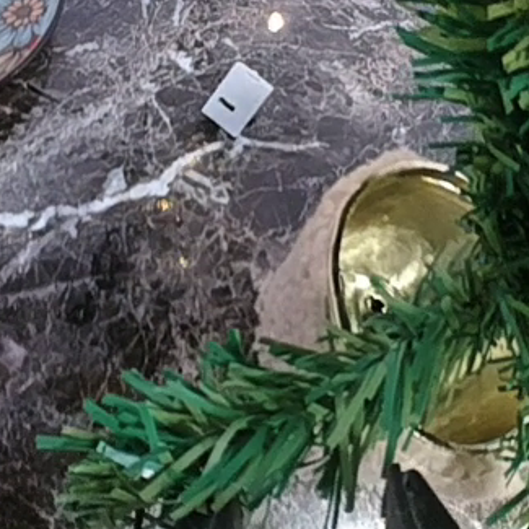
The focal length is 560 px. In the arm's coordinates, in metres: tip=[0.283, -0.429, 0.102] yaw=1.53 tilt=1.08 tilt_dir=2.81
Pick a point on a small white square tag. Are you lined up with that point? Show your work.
Small white square tag: pixel (236, 98)
Going straight down, the gripper lands at: (183, 507)
Error right in the image ≈ 0.007 m
Error up in the image ≈ 0.170 m
Image right, in the arm's axes = (cos(yaw), sin(yaw)) = (cos(1.53), sin(1.53)) = (0.041, 0.999)
Image up, in the arm's axes = (-sin(yaw), cos(yaw)) = (-0.999, 0.041)
Move = error right × image right + error up × image up = 0.007 × (0.041, 0.999) + 0.170 × (-0.999, 0.041) = (-0.170, 0.014) m
Target = tip + move = (0.283, -0.429) + (-0.170, 0.014) = (0.113, -0.415) m
Length of the move = √((-0.170)² + 0.014²) = 0.171 m
Lined up (within 0.02 m)? 0.171 ≥ 0.02, so no
